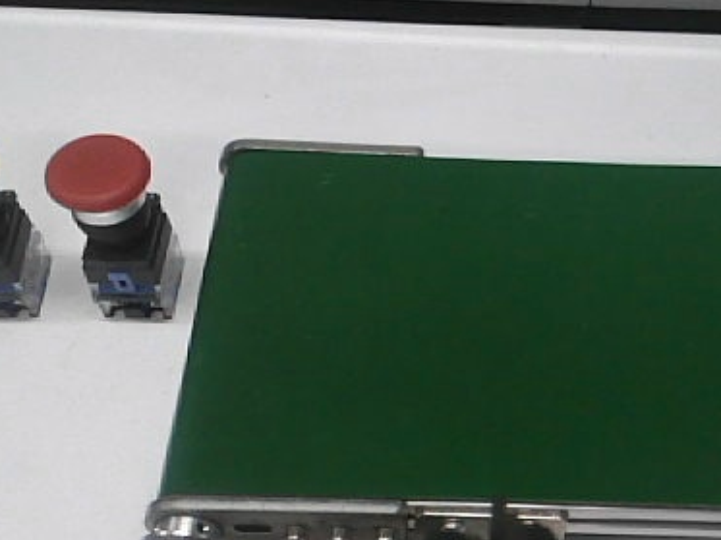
The physical width of the red button seen at (97, 173) comes out to four centimetres.
